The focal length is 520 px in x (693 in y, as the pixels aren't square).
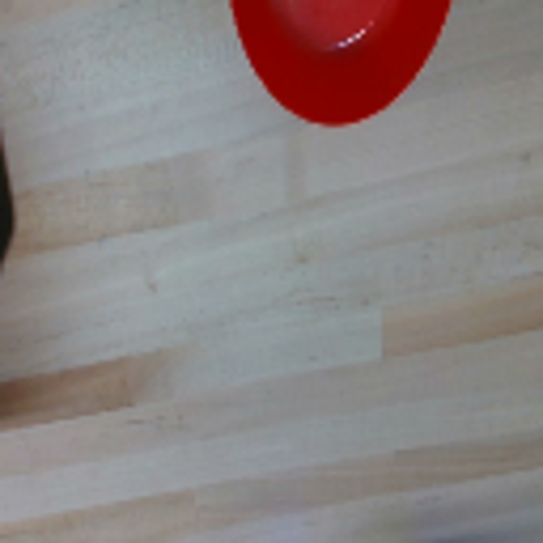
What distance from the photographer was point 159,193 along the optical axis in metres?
0.347

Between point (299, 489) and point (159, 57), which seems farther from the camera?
point (299, 489)

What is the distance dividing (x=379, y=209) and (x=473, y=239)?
6.7cm

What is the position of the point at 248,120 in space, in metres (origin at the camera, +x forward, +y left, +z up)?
(0.329, 0.015, 0.070)

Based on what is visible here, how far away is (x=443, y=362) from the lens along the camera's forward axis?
1.308ft

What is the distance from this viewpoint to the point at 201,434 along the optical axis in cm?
42.4

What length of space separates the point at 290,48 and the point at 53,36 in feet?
0.458

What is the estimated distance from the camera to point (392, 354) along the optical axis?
1.297 feet

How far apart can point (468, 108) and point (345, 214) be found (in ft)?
0.295

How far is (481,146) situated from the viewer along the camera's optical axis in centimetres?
33.6

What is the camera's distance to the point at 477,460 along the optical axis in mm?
434

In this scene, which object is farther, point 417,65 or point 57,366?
point 57,366

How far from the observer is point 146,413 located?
415 mm

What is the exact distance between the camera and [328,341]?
39.1cm

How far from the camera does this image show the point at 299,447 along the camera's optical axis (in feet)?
1.407

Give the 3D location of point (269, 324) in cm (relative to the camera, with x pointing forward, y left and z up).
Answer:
(38.5, 0.2, -3.0)

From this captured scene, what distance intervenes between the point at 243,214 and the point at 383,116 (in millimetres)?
102

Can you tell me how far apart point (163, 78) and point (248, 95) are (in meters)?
0.052

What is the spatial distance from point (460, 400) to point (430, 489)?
7.3cm

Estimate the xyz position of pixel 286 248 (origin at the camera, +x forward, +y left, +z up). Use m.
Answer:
(0.362, -0.010, 0.011)

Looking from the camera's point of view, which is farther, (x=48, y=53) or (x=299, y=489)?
(x=299, y=489)
